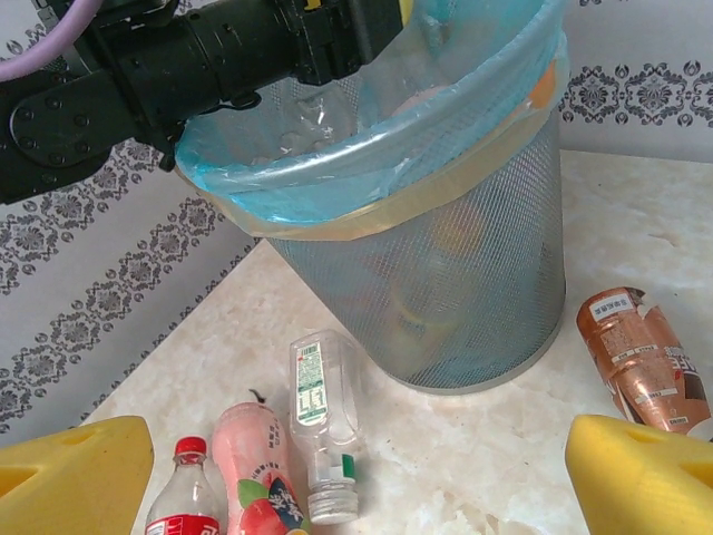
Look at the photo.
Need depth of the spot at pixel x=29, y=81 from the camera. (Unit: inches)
8.3 in

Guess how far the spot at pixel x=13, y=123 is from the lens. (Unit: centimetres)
21.1 cm

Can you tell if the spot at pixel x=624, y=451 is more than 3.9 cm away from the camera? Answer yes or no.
yes

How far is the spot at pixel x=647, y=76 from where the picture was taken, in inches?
17.4 in

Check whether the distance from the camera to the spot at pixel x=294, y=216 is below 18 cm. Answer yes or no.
no

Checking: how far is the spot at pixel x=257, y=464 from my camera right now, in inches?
14.6 in

